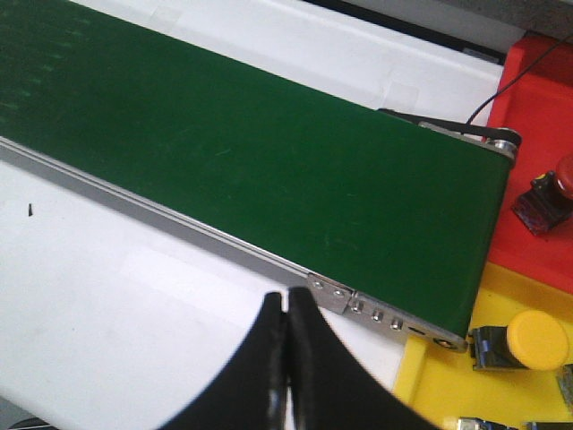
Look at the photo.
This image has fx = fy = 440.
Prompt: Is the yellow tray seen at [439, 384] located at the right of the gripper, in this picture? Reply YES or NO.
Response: YES

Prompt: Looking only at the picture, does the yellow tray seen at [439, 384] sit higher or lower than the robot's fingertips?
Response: lower

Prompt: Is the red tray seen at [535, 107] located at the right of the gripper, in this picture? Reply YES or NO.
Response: YES

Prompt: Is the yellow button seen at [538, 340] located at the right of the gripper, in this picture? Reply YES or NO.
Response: YES

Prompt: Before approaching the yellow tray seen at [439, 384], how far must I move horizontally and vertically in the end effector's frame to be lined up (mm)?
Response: 116mm to the right, 175mm down

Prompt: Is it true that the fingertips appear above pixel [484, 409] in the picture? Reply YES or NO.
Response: YES

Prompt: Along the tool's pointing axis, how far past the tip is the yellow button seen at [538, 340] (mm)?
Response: 128mm

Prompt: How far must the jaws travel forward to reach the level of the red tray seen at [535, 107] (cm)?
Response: 35.0cm

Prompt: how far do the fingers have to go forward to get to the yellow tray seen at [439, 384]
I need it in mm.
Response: 167mm

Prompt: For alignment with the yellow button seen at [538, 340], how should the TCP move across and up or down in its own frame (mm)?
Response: 157mm to the right, 105mm down

